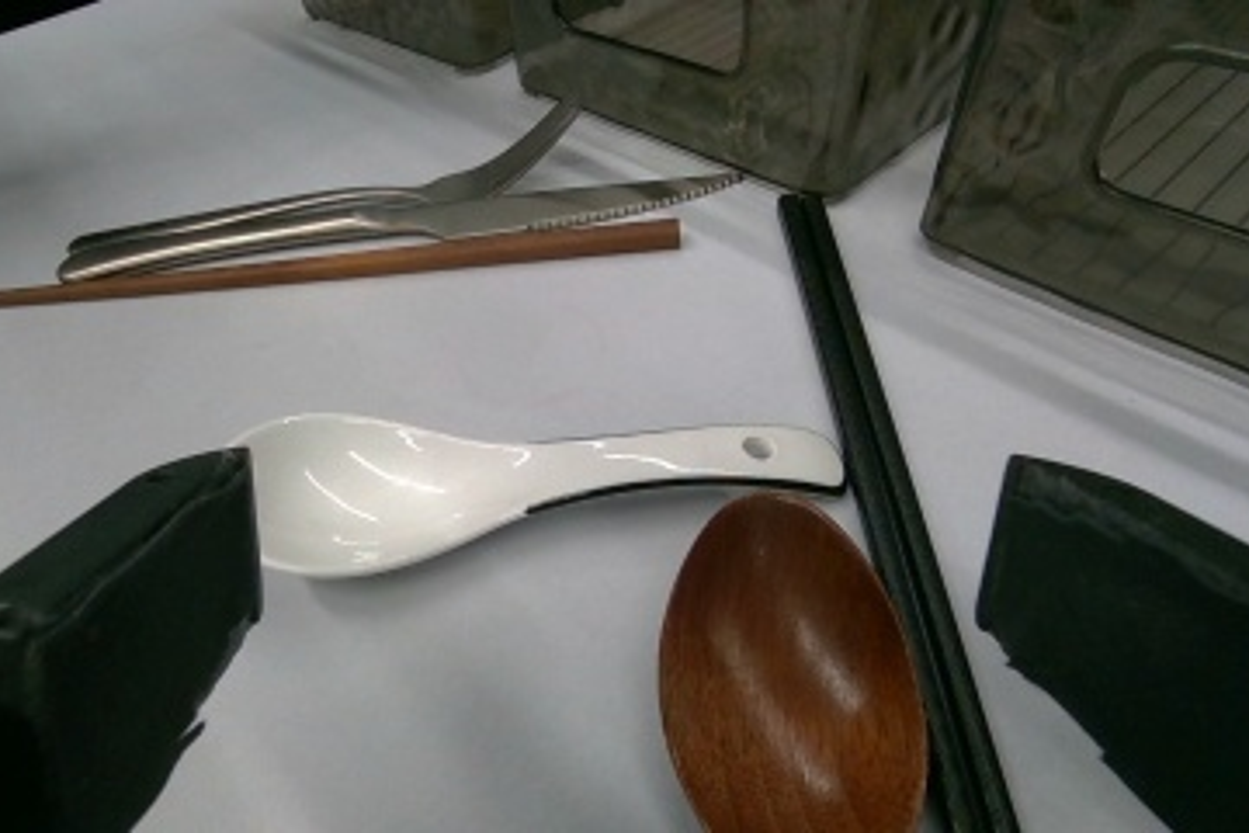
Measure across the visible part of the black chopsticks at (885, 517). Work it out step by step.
Real size ≈ 1.2 cm
Edges: (860, 525), (920, 507)
Apparent size = sqrt((920 - 860)^2 + (525 - 507)^2) = 63 px
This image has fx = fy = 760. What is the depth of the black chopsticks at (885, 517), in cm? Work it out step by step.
Depth = focal length * real size / apparent size = 760 * 1.2 / 63 = 14.5 cm
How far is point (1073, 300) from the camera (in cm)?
18.3
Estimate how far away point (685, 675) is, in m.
0.129
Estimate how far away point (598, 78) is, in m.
0.269
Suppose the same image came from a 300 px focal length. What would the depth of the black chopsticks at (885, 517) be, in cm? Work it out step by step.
Depth = focal length * real size / apparent size = 300 * 1.2 / 63 = 5.7 cm
